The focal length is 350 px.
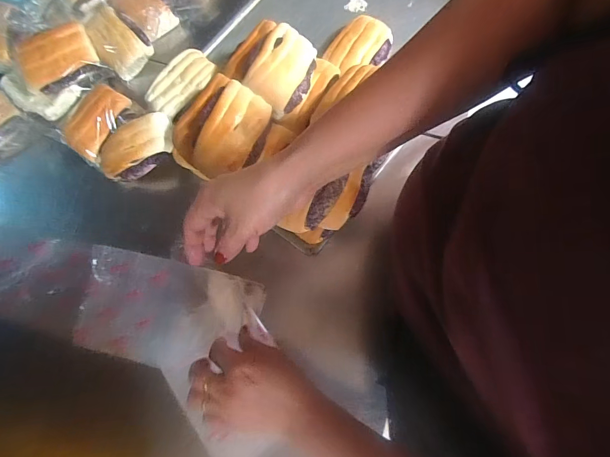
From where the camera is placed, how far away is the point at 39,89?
1.618ft

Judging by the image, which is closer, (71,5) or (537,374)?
(537,374)

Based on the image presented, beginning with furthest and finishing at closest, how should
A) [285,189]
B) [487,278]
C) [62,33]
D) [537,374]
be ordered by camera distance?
[62,33] → [285,189] → [487,278] → [537,374]

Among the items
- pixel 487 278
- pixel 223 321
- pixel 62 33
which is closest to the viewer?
pixel 487 278

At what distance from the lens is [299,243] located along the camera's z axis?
456 millimetres

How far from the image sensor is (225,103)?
1.312ft

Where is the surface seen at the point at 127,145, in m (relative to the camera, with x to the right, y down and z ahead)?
(-0.226, -0.105, 0.448)

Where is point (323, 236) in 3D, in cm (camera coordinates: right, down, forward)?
(2.3, 1.0, 44.6)

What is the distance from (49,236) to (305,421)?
1.369ft

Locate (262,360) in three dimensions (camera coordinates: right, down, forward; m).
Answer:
(-0.042, 0.132, 0.350)

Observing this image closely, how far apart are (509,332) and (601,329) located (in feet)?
0.122

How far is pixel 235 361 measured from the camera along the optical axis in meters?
0.347

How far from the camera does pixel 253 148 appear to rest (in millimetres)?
408

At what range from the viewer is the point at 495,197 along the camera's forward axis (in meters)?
0.208

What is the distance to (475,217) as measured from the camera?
209mm

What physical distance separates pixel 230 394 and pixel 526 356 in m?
0.257

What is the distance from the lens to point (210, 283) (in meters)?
0.446

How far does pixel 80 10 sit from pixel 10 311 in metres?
0.438

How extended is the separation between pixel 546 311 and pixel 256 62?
0.389 meters

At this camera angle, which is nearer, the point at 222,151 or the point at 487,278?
the point at 487,278

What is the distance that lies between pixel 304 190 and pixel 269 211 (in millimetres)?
32

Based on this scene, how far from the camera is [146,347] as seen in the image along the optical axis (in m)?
0.425
